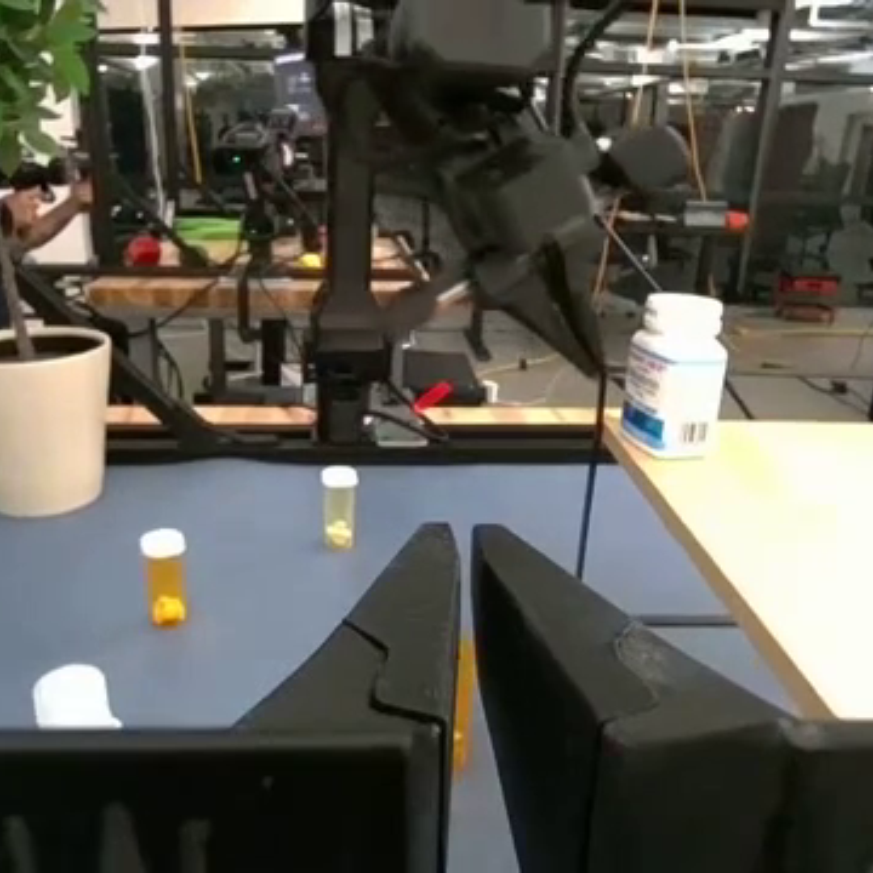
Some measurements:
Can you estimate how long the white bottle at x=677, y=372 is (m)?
0.087 metres
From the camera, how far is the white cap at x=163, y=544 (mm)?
502 millimetres
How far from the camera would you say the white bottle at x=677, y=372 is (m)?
0.411 metres
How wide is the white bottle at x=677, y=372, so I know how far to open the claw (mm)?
50 millimetres
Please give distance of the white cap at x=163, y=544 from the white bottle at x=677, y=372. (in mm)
325 millimetres
